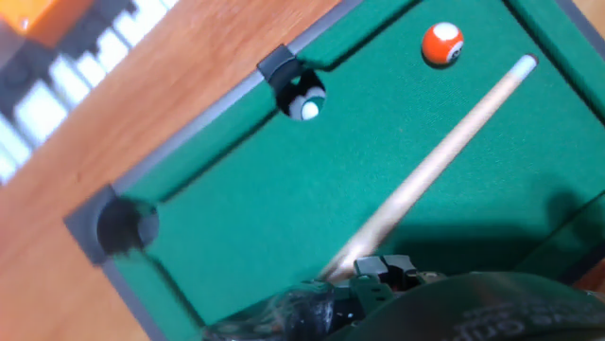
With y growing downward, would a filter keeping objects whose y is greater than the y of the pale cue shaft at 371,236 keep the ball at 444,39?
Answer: no
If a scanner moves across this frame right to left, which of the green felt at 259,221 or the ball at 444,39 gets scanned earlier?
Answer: the ball
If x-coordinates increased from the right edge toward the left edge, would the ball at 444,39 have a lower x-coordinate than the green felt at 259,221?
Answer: yes
